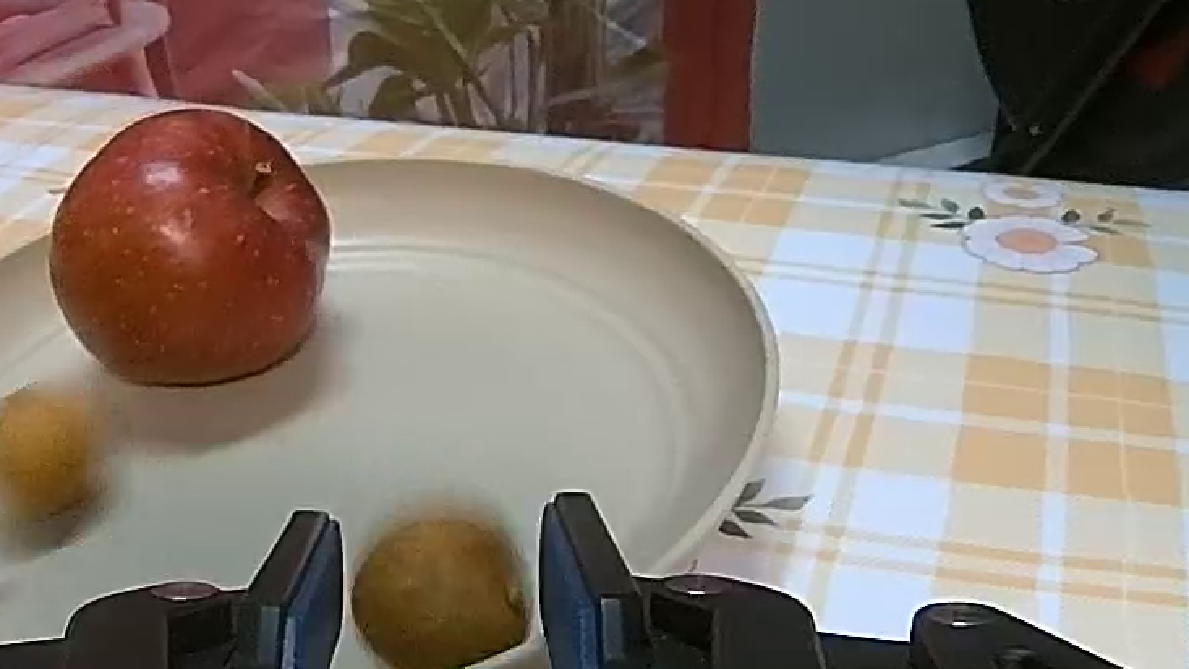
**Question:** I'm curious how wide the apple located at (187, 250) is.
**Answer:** 6.2 cm

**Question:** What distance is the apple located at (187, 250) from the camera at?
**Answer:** 24.7 cm

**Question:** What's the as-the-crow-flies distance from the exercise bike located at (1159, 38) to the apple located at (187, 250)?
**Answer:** 113.5 cm

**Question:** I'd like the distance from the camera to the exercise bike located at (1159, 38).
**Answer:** 104.8 cm

